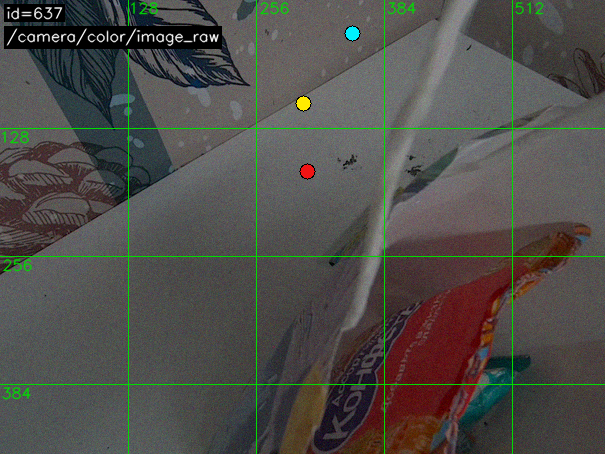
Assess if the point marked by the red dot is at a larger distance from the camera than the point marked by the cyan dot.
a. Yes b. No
b
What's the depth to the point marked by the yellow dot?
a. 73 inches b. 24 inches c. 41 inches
b
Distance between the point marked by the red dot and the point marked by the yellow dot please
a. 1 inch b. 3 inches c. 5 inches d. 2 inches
c
